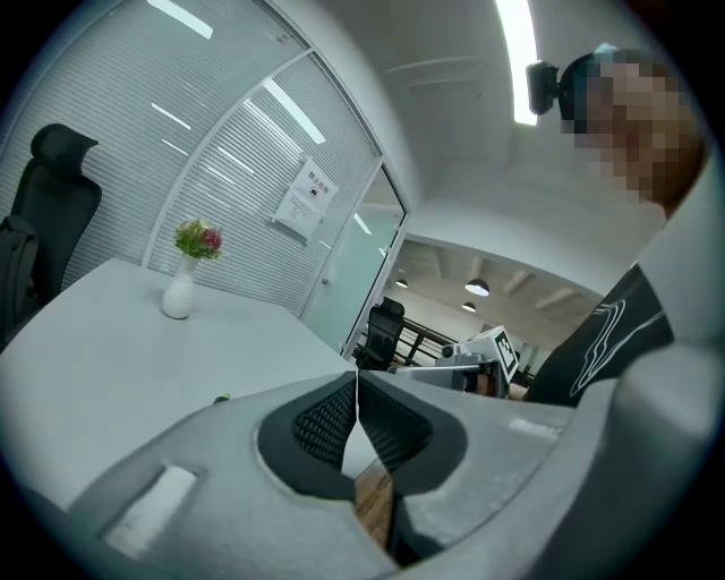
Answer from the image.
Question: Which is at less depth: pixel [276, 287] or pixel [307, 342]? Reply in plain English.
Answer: Comparing pixel [276, 287] and pixel [307, 342], the smaller distance from the camera belongs to pixel [307, 342].

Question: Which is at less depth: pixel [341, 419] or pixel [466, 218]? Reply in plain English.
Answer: Comparing pixel [341, 419] and pixel [466, 218], the smaller distance from the camera belongs to pixel [341, 419].

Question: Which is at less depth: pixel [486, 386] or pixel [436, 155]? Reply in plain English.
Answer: Comparing pixel [486, 386] and pixel [436, 155], the smaller distance from the camera belongs to pixel [486, 386].

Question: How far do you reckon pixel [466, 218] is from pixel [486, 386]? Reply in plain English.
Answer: In the real scene, pixel [466, 218] and pixel [486, 386] are separated by 2.430 m, point to point.

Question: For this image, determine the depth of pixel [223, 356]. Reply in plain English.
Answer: The distance between the lens and pixel [223, 356] is 0.372 m.

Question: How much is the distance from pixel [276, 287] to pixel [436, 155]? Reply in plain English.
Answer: The estimated distance from pixel [436, 155] to pixel [276, 287] is 2.957 m.

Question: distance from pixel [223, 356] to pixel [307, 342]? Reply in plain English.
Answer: A string stretched from pixel [223, 356] to pixel [307, 342] would measure 0.409 m.

